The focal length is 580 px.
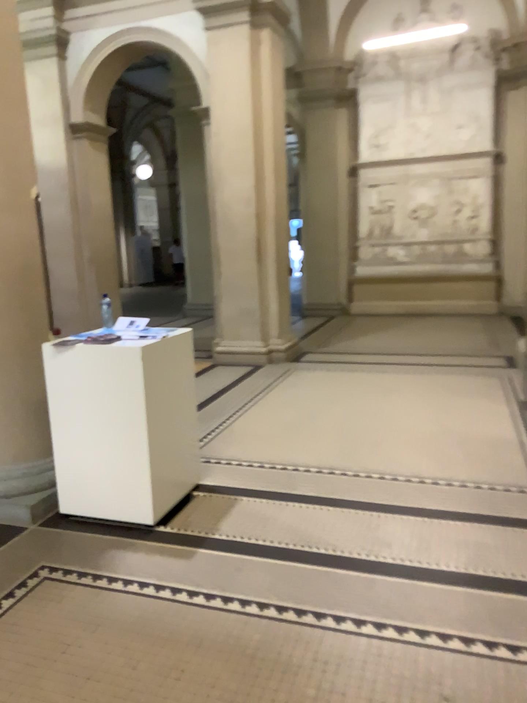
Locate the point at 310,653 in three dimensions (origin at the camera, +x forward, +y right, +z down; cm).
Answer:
(211, 17, 113)

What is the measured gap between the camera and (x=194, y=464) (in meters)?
3.61

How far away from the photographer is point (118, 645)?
2.19 meters

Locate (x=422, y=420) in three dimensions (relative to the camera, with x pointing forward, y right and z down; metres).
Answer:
(4.66, 1.29, 0.61)

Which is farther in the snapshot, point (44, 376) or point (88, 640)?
point (44, 376)

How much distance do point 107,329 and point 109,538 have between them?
3.71ft

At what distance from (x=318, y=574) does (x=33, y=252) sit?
2.30 meters

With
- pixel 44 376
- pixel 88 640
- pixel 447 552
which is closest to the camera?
pixel 88 640

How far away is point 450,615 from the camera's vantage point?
90.1 inches

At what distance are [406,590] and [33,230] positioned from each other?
267 cm

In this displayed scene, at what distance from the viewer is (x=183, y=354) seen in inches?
129

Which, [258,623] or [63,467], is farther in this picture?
[63,467]

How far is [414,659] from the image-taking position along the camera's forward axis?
2.07m

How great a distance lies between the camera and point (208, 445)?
4.34 meters

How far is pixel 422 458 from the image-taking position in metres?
3.89

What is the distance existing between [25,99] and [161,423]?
2.02 metres

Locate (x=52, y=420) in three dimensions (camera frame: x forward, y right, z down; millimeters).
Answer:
(3186, -1156, 420)

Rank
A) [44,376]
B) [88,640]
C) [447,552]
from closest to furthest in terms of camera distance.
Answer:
[88,640]
[447,552]
[44,376]

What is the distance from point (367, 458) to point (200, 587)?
1.73 m

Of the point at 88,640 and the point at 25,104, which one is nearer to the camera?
the point at 88,640

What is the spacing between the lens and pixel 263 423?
4.78 metres

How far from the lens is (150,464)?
3043mm

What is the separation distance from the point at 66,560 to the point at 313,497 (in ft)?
4.56
